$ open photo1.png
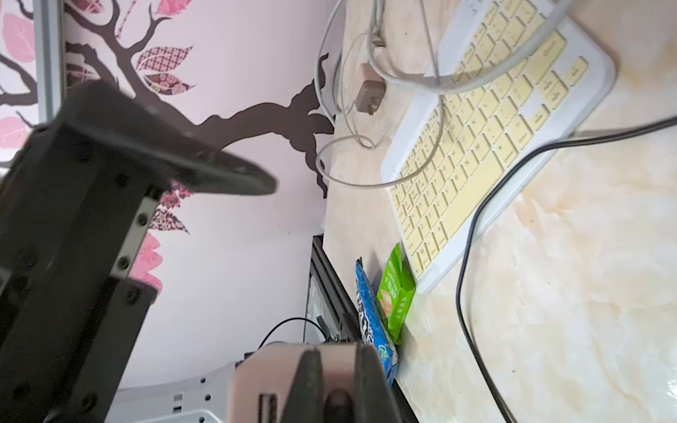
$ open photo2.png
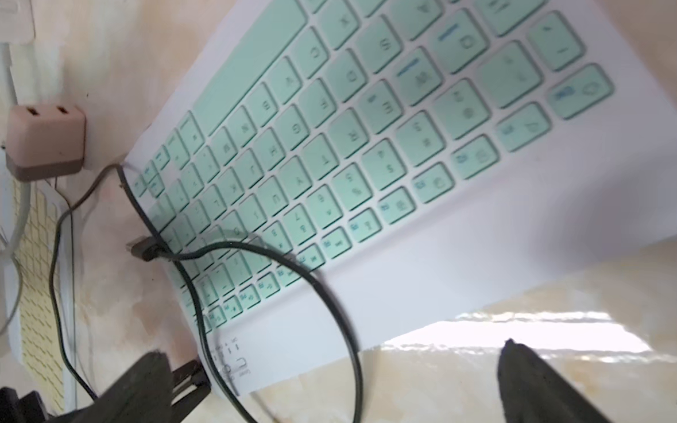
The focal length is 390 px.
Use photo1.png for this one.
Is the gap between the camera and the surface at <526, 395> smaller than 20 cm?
no
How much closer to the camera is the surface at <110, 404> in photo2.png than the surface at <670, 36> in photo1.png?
9 cm
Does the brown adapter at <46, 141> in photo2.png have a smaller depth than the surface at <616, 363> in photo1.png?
no
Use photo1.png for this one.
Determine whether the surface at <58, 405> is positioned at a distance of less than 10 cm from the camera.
no
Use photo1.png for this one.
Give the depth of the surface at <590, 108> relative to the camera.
21 cm
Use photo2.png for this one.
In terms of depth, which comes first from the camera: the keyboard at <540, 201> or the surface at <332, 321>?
the keyboard at <540, 201>
